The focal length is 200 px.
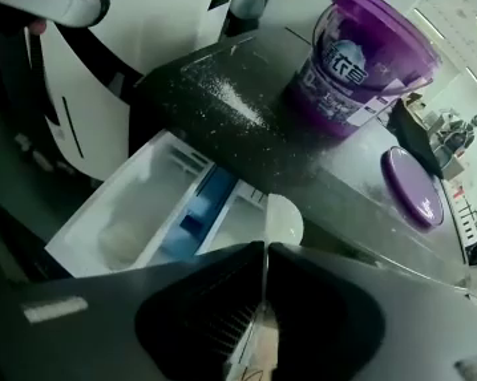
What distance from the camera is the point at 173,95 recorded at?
0.173 metres

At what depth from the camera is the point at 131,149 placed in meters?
0.237

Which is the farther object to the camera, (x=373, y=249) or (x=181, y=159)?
(x=181, y=159)

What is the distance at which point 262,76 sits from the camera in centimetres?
25.0

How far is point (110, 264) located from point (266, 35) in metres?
0.462

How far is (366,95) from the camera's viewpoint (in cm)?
18.4

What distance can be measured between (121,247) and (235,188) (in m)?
0.125

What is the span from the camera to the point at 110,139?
491 mm

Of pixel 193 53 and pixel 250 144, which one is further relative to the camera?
pixel 193 53

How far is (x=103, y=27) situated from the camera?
0.859ft

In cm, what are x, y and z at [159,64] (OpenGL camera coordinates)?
(-18.1, 25.9, -36.9)

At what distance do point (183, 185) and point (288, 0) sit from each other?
1.460 m

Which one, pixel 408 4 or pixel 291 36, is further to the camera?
pixel 408 4

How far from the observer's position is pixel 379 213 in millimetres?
209

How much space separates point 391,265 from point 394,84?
20.3cm

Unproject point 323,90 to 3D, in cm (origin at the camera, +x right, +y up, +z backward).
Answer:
(10.3, 12.0, -20.9)

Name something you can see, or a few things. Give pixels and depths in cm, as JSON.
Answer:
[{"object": "drawer", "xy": [161, 206], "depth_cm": 21.9}, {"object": "white scoop", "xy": [278, 221], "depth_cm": 12.9}]

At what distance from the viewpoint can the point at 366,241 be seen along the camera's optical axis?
18.0cm
